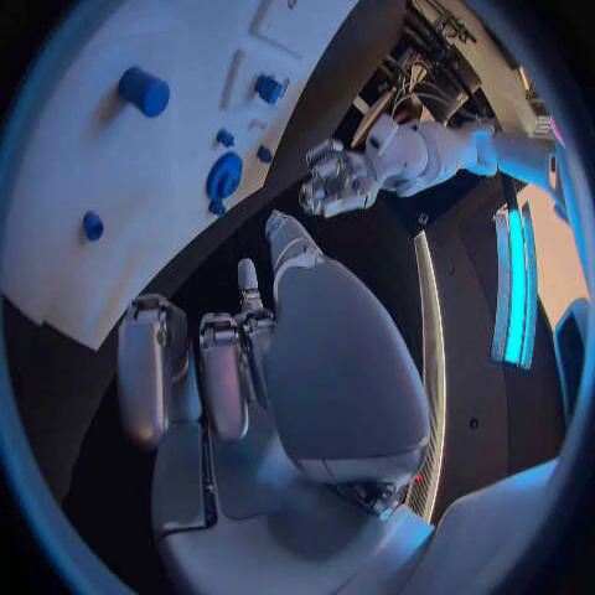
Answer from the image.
From the lens, the point at column 427, row 268 is about 1.8 m away.
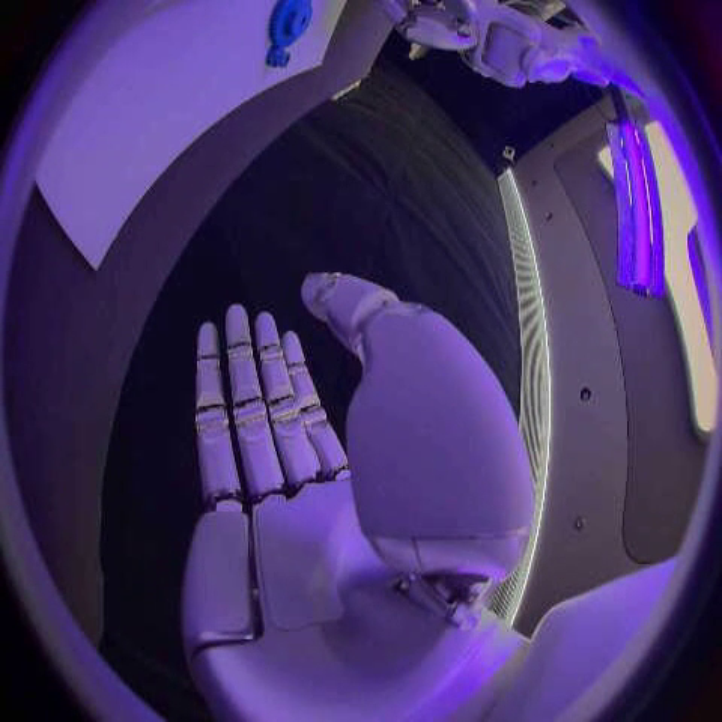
From the lens, the point at column 387, row 142 is about 0.9 m away.
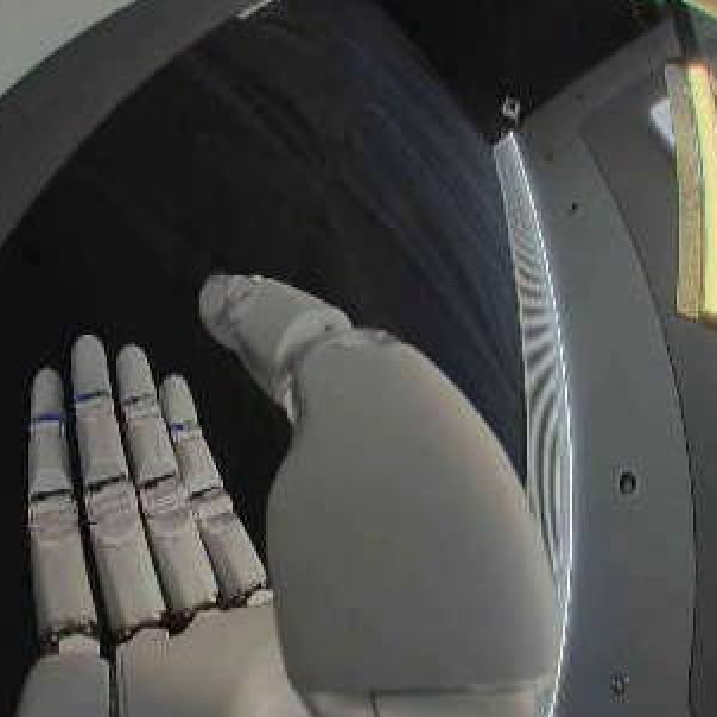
From the lens, the point at column 483, row 293 is about 1.5 m away.
